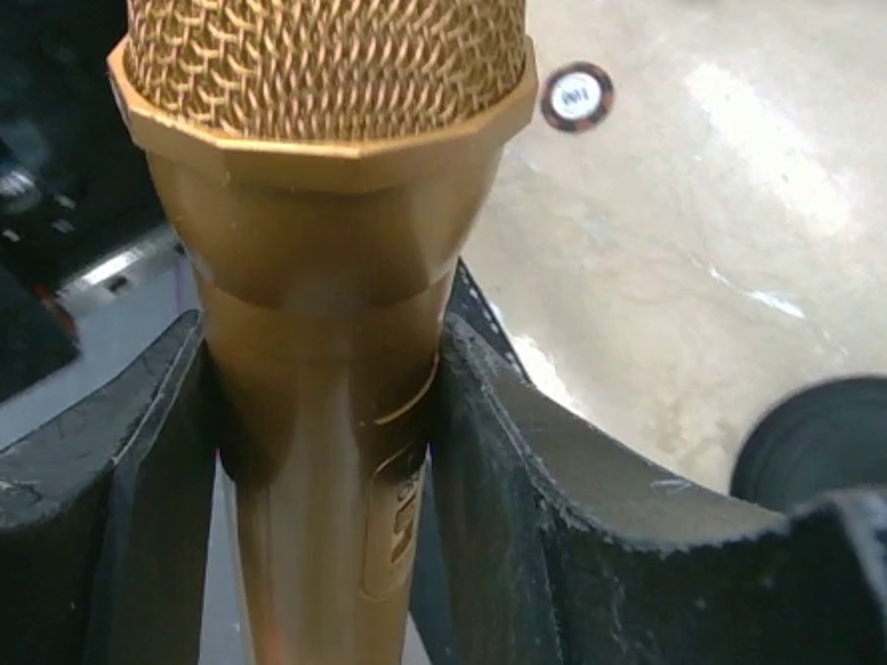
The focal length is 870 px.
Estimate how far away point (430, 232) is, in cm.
9.7
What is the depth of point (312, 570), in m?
0.136
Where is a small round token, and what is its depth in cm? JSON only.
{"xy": [580, 86], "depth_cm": 47.3}
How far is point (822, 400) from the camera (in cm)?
36.6
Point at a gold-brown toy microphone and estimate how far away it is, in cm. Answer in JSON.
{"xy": [326, 56], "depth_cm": 8.3}
